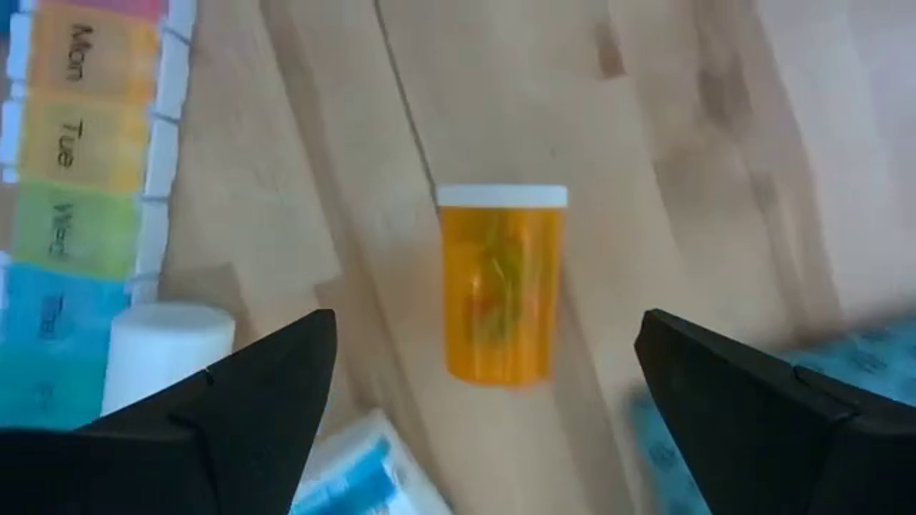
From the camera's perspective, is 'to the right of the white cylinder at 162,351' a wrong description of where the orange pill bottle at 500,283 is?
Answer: No
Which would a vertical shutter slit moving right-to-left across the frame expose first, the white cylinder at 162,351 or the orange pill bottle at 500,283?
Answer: The orange pill bottle
